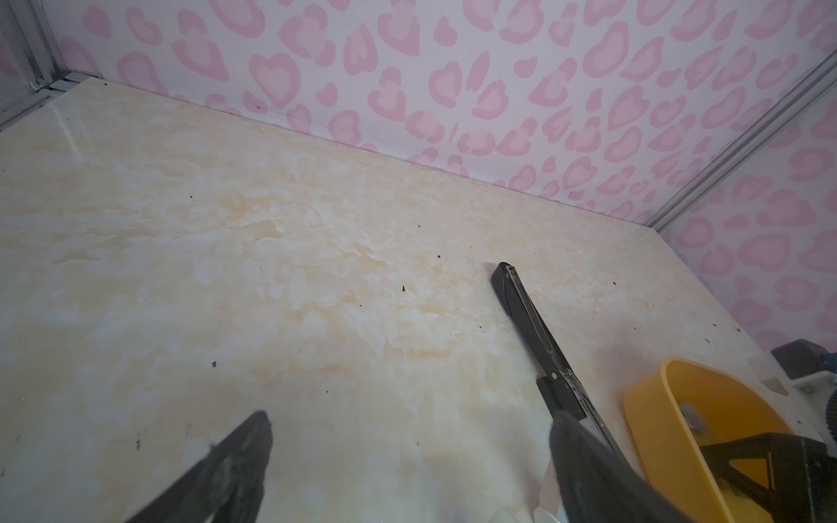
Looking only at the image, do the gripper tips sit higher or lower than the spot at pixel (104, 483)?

Higher

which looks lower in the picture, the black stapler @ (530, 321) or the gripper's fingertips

The gripper's fingertips

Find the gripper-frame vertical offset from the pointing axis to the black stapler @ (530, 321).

12.4 cm down

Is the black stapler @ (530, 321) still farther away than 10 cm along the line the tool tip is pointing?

Yes

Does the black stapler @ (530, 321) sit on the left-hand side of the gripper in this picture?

No

